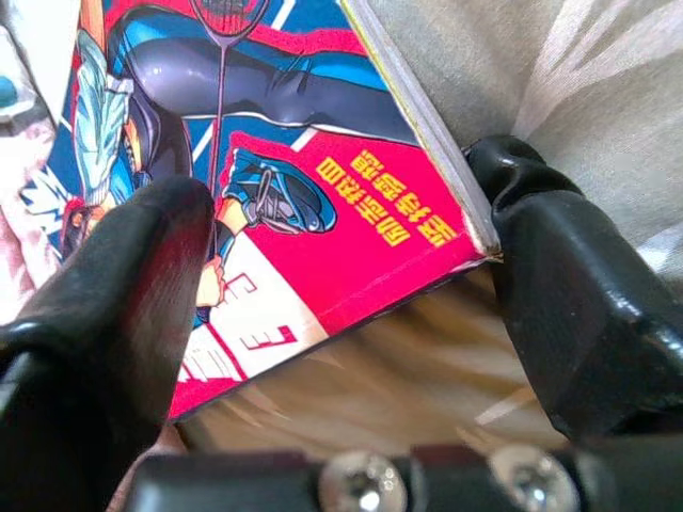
- Give me the depth of point <210, 401>.
A: 0.305 m
B: 1.129 m
C: 0.159 m
D: 0.587 m
- C: 0.159 m
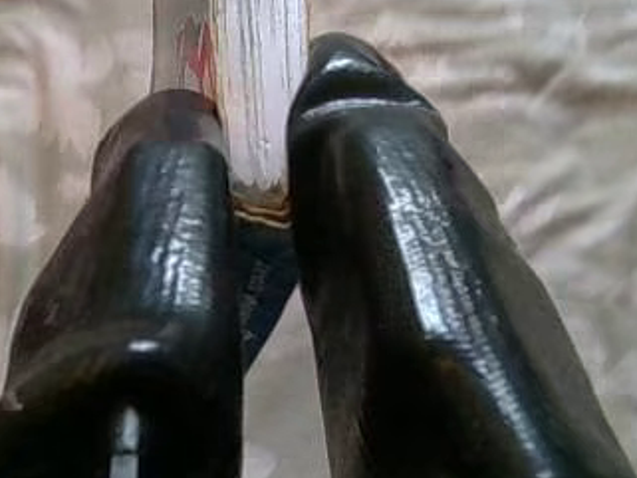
- Give me the depth of point <28, 92>.
A: 0.443 m
B: 0.935 m
C: 1.972 m
- A: 0.443 m
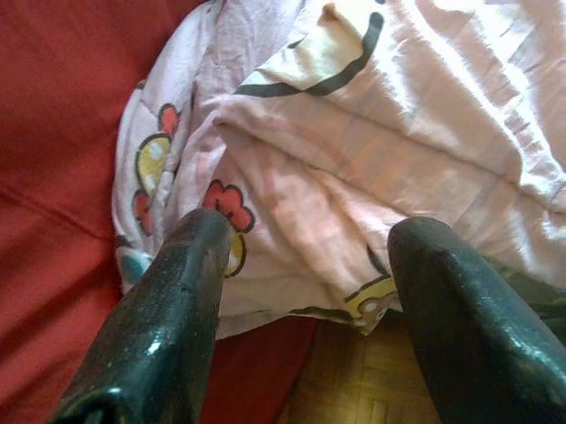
- Give me the depth of point <232, 329>.
A: 0.153 m
B: 0.392 m
C: 0.245 m
- B: 0.392 m
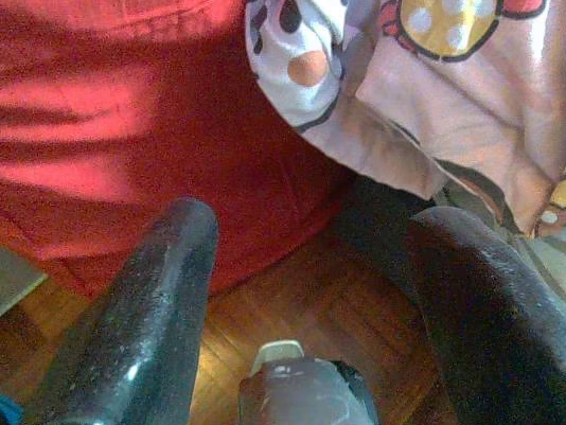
- Give me the depth of point <292, 227>.
A: 0.321 m
B: 0.093 m
C: 0.594 m
D: 0.173 m
- C: 0.594 m
